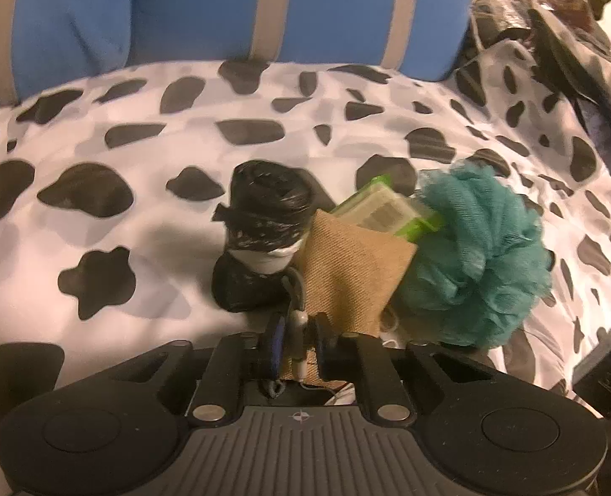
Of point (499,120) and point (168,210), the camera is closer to point (168,210).
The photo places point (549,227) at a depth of 316 mm.
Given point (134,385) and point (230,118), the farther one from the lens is point (230,118).
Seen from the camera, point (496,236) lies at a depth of 165 mm.
